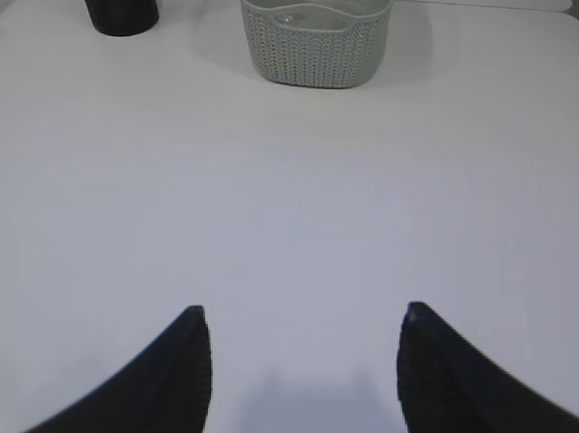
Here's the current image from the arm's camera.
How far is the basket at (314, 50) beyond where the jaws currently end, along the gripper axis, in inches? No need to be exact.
Around 16 in.
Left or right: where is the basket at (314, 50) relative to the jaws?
Right.
